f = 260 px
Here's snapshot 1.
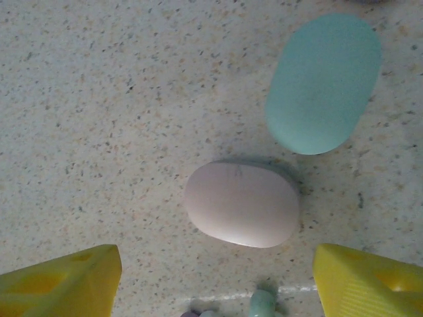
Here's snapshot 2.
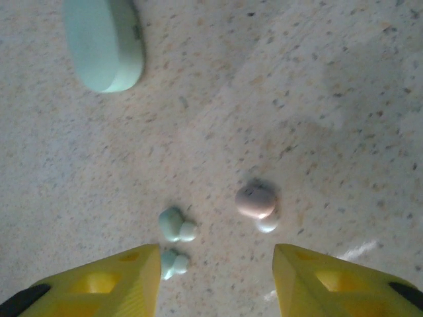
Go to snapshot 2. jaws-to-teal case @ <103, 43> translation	2.4 in left, 2.7 in up, 3.2 in forward.
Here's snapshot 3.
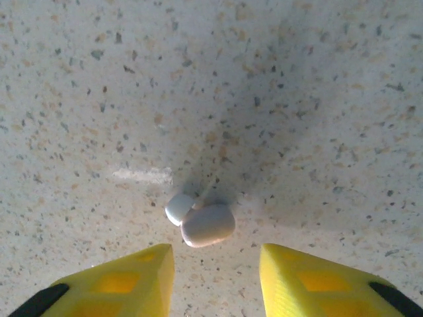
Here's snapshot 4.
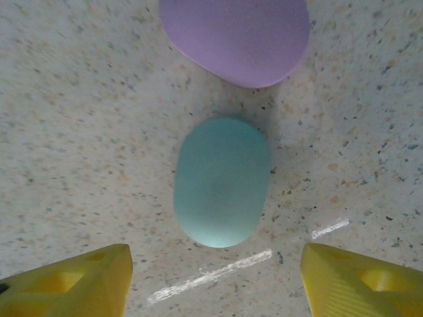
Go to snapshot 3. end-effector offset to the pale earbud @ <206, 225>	0.1 in left, 0.3 in up, 0.3 in forward.
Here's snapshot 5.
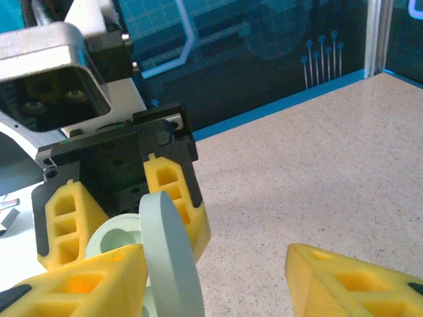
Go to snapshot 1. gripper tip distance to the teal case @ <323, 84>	3.2 in.
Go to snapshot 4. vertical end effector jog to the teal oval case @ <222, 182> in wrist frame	0.6 in up.
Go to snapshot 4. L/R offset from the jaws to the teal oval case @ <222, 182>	0.1 in right.
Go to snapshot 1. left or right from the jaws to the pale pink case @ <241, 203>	Right.
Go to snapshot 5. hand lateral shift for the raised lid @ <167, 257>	0.6 in left.
